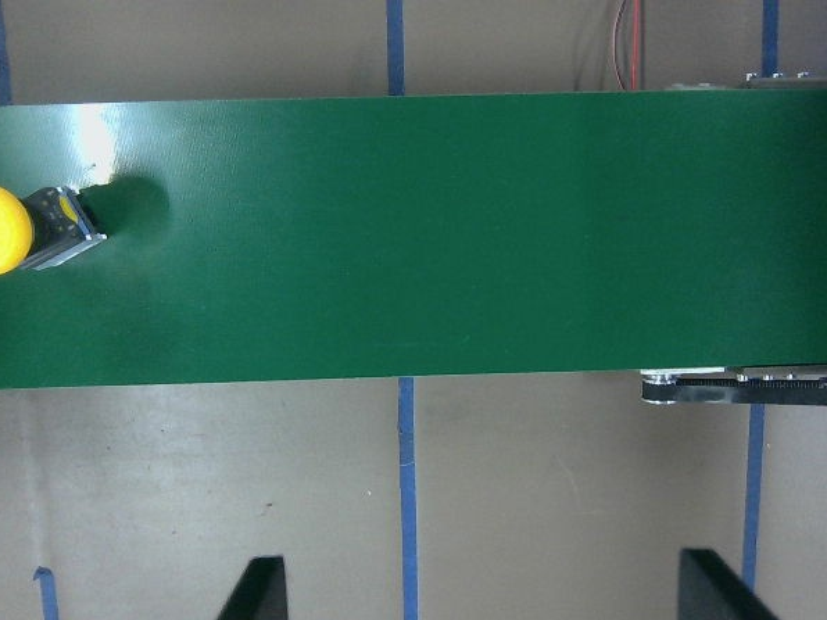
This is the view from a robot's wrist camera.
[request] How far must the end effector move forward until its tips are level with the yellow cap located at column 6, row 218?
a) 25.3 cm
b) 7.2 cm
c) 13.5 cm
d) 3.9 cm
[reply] c) 13.5 cm
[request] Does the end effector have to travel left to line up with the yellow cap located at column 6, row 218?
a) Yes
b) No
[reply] a) Yes
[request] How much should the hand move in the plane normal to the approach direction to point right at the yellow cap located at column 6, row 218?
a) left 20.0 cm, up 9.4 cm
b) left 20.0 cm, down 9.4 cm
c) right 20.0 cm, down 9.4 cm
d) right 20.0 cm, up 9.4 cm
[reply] a) left 20.0 cm, up 9.4 cm
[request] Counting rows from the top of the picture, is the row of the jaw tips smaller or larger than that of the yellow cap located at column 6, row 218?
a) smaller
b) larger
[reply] b) larger
